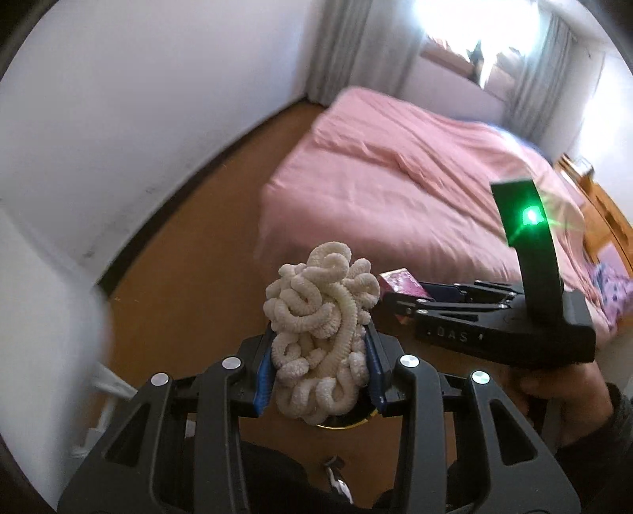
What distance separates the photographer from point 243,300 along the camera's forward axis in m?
0.80

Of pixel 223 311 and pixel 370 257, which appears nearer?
pixel 370 257

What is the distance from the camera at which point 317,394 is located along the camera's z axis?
0.08 metres

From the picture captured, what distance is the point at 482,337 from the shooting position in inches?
4.11

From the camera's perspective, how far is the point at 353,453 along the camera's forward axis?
53.5 centimetres

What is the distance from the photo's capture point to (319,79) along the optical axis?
6.991ft

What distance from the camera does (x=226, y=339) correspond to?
2.287 ft

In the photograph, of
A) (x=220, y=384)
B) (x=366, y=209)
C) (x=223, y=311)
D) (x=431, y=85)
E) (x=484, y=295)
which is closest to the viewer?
(x=220, y=384)

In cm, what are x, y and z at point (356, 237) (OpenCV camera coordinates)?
(7.7, -3.9, 48.4)

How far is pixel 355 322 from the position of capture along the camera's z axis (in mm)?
97

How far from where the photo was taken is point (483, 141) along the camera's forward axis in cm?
137.8

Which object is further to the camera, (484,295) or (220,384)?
(484,295)

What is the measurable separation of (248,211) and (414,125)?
114.8 cm

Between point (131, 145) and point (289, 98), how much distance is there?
5.802 feet

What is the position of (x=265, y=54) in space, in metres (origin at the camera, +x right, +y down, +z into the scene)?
(-0.334, -1.284, 1.113)

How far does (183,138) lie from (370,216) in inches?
35.44

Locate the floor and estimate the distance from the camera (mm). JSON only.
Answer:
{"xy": [190, 268], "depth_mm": 829}

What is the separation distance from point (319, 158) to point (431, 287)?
57.1 cm
